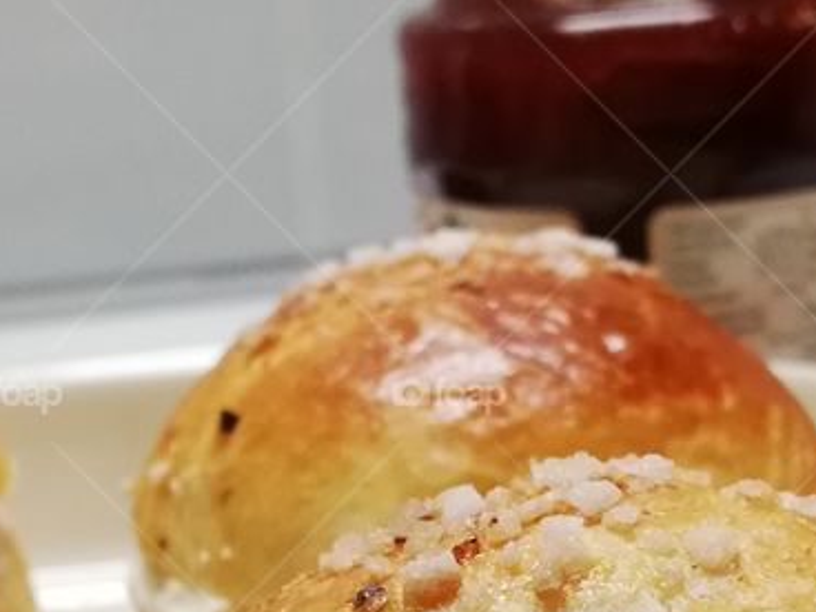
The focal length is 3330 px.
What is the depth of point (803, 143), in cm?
50.2
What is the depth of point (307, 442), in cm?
41.9
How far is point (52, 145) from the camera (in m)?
0.687
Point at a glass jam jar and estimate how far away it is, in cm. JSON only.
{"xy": [686, 92], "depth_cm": 49.7}
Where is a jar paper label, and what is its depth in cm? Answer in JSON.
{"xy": [794, 264], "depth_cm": 50.8}
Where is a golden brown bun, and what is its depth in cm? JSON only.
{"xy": [446, 402], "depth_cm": 41.6}
